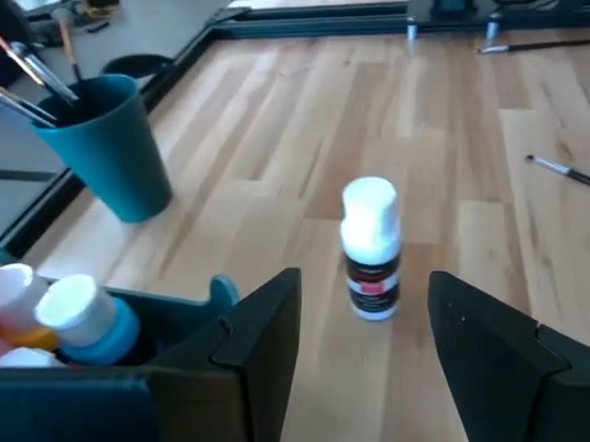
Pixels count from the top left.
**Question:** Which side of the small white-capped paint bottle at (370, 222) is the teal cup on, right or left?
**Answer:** left

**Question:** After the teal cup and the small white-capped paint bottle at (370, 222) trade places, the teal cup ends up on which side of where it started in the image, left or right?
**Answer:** right

